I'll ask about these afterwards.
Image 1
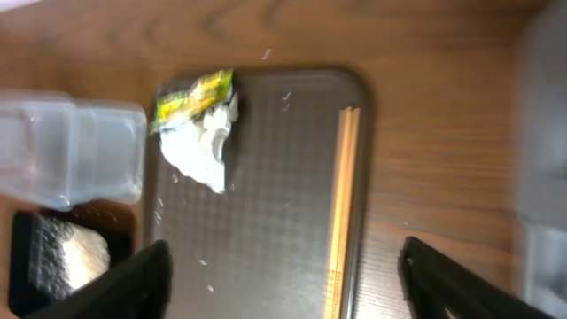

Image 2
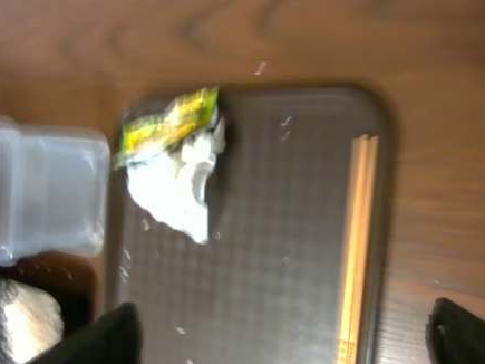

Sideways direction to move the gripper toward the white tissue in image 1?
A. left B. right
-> A
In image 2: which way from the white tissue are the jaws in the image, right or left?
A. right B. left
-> A
